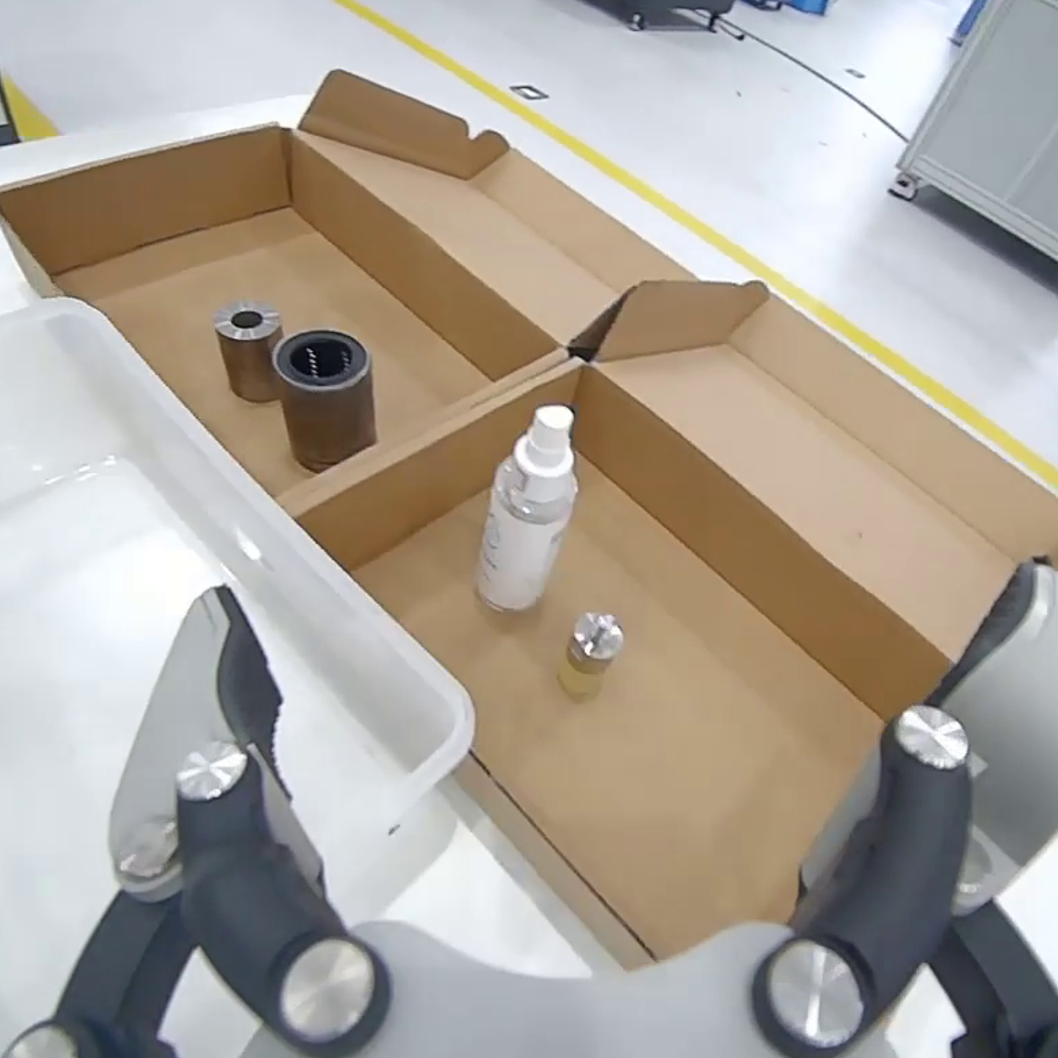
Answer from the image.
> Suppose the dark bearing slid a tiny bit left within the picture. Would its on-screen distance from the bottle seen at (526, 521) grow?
yes
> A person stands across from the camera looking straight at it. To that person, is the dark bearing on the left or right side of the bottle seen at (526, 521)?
right
